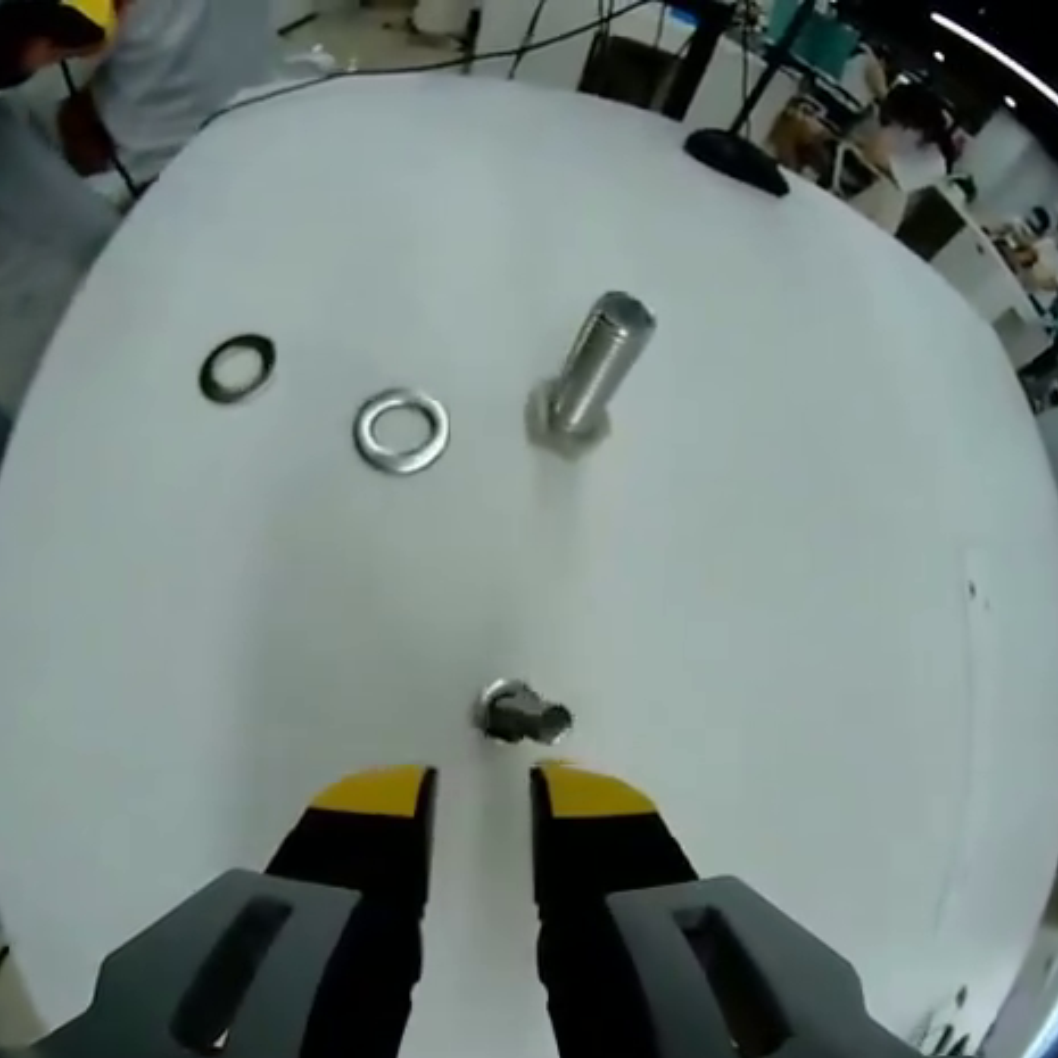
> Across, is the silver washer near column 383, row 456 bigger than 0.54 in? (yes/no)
Yes
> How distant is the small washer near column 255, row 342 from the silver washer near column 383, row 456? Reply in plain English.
About 3 in apart.
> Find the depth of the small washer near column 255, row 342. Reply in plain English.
Around 7 in.
